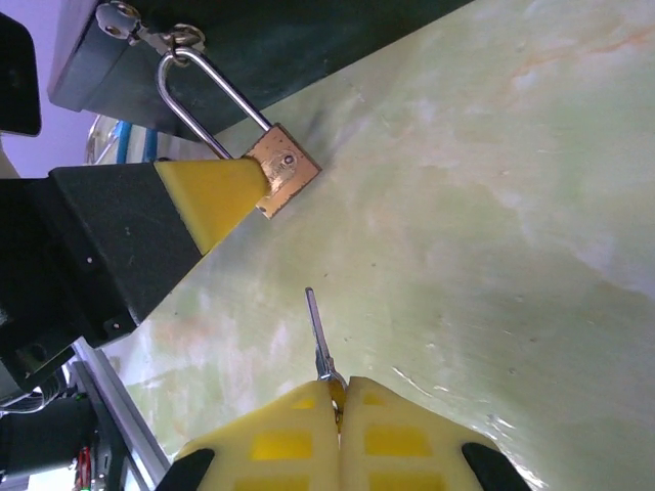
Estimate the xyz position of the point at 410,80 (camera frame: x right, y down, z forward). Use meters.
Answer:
(0.028, -0.058, 0.138)

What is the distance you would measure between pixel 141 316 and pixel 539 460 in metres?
0.130

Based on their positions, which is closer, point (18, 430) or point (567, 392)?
point (567, 392)

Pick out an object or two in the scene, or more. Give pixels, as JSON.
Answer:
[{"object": "thin grey metal key", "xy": [317, 328]}]

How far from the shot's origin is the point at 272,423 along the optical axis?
0.072 metres

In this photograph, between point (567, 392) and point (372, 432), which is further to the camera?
point (567, 392)

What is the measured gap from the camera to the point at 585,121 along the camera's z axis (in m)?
0.096

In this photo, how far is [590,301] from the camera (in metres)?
0.091

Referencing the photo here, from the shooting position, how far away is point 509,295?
0.344 ft

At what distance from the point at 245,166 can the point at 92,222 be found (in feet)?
0.185

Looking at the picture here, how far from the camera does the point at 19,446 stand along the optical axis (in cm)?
33.0

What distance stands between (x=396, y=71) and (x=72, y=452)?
41.6cm

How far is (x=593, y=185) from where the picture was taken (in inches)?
3.66

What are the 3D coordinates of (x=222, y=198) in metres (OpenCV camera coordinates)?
(-0.040, -0.017, 0.146)

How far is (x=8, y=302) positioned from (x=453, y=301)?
0.432 feet

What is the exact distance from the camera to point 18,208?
13.1 cm

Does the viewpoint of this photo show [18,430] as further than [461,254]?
Yes

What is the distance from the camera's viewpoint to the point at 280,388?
173 mm
